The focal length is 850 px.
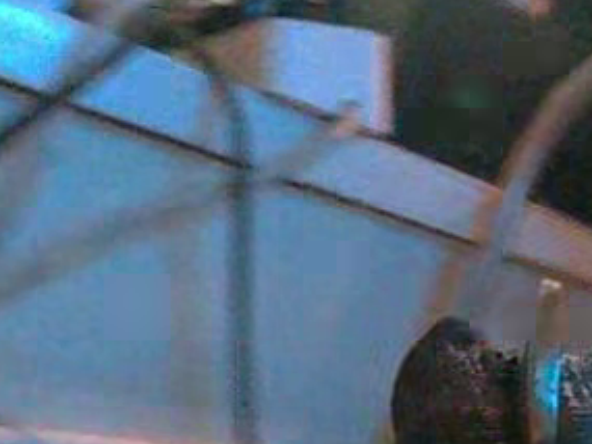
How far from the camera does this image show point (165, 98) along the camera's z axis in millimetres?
418

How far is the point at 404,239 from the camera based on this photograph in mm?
503

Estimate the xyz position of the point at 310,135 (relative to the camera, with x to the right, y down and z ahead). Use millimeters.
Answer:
(9, -43, 440)

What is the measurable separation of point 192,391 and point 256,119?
0.153m

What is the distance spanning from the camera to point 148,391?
45.9 centimetres

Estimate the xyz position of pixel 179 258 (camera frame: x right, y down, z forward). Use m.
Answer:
(-0.059, 0.020, 0.456)

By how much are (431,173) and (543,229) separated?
8.8 cm

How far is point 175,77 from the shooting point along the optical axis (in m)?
0.418

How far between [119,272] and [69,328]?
0.037m

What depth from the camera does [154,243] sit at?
0.449 metres

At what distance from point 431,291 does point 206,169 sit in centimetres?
15.9

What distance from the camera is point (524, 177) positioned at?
1.537 feet

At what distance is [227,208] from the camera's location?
463mm

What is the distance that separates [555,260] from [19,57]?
326 mm

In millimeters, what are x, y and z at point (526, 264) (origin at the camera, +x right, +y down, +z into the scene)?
(147, 27, 524)

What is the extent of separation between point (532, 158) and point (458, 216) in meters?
0.057

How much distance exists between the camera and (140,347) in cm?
45.5

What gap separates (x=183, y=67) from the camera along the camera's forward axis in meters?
0.419
